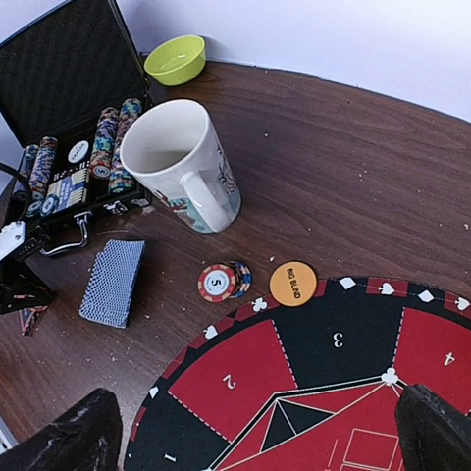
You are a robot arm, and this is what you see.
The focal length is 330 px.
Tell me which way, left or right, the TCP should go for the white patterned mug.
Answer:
left
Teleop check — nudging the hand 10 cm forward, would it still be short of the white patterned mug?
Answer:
Yes
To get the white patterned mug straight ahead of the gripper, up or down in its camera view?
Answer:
up
